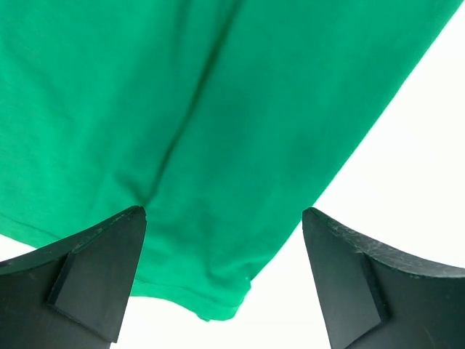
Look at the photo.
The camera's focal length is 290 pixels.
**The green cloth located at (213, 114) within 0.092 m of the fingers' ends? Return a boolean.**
true

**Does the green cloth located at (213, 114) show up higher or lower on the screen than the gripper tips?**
higher

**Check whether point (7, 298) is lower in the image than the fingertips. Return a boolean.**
true

